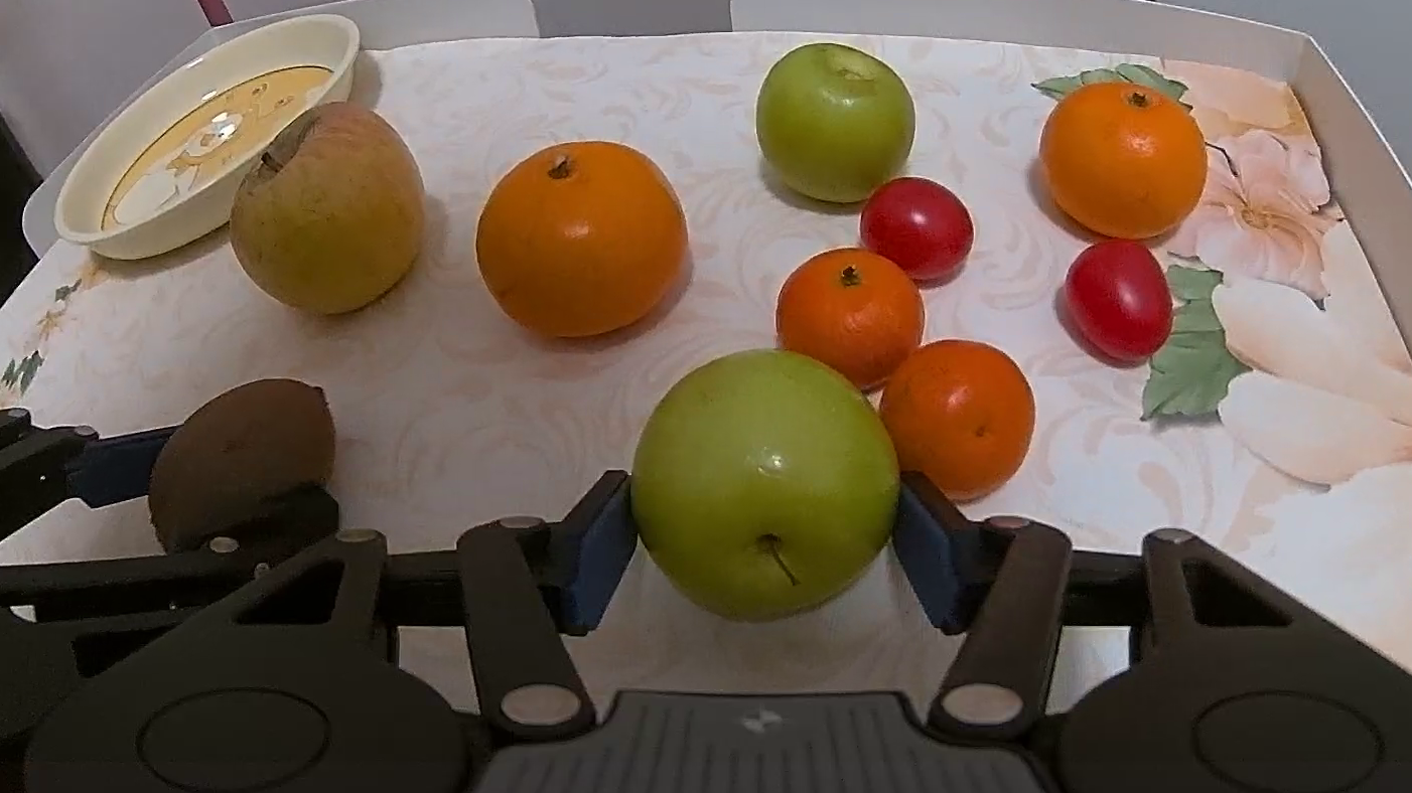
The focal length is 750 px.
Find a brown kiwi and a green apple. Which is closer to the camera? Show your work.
Brown kiwi: pixel (264, 438), depth ≈ 15.6 cm
Green apple: pixel (761, 474), depth ≈ 11.6 cm
Compare the depths: 11.6 < 15.6
Closer: green apple
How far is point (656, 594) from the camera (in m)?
0.164
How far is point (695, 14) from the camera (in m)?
1.267
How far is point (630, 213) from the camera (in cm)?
19.7
